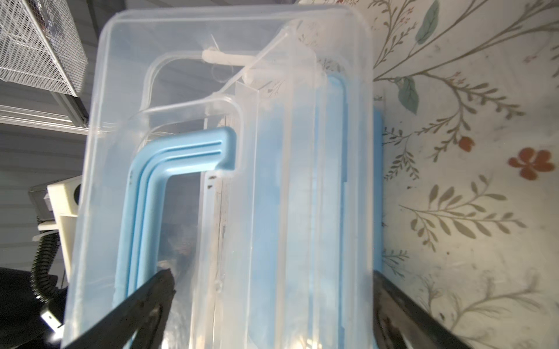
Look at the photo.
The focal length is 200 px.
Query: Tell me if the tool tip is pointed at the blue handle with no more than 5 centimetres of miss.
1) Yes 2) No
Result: 2
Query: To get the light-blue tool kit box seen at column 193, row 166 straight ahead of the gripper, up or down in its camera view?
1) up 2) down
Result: 1
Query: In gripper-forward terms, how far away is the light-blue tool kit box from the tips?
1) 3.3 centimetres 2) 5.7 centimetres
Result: 1
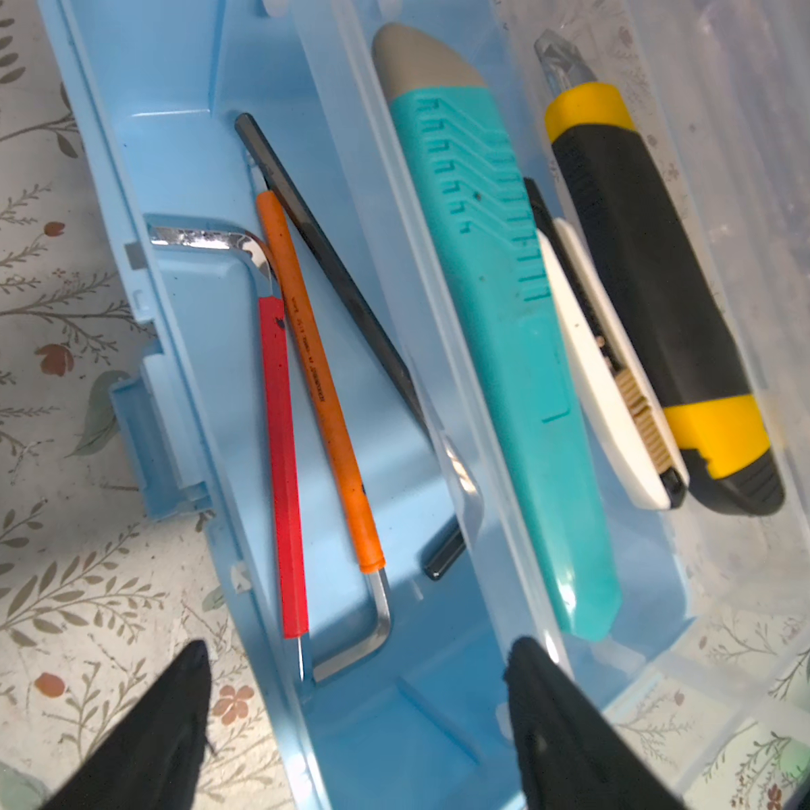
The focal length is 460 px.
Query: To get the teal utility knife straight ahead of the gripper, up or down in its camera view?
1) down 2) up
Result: 2
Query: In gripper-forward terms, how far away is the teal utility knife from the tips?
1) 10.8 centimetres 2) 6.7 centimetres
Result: 2
